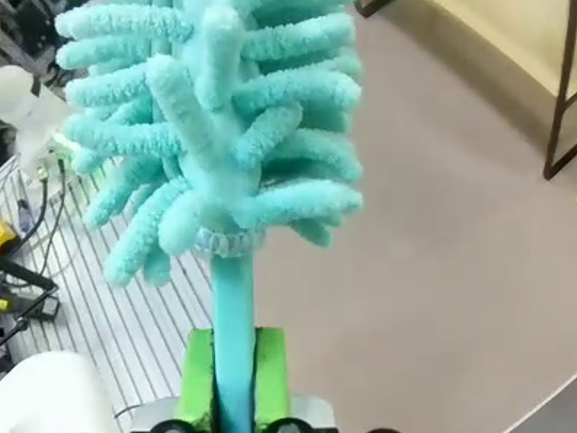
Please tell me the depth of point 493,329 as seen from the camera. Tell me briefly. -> About 57.7 centimeters.
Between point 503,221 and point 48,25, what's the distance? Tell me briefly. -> About 247.8 centimeters apart.
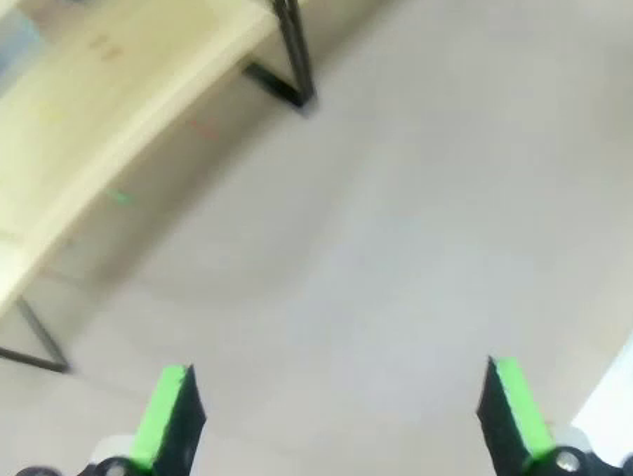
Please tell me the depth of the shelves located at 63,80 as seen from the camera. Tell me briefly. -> About 43.3 centimeters.
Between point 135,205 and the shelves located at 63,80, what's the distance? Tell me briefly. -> About 17.8 centimeters apart.
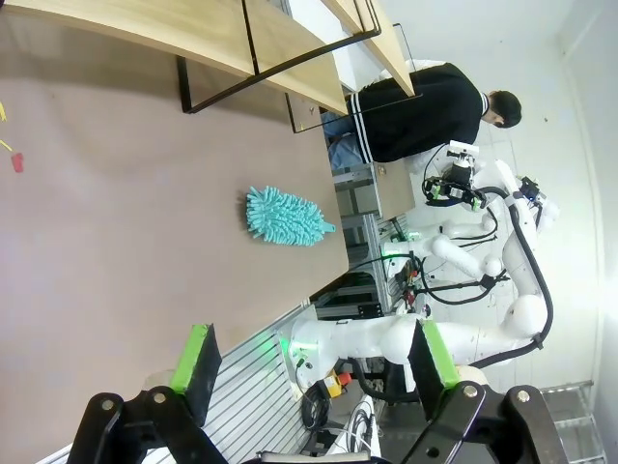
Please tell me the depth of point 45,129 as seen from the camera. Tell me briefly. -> About 34.2 centimeters.
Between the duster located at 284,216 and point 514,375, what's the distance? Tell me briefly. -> About 324.8 centimeters apart.
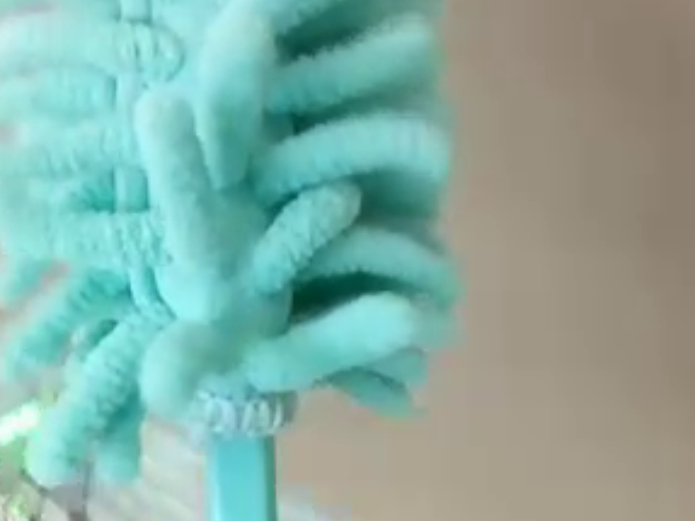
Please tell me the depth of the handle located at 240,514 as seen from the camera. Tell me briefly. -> About 11.0 centimeters.
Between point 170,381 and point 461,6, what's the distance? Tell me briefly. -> About 35.6 centimeters apart.
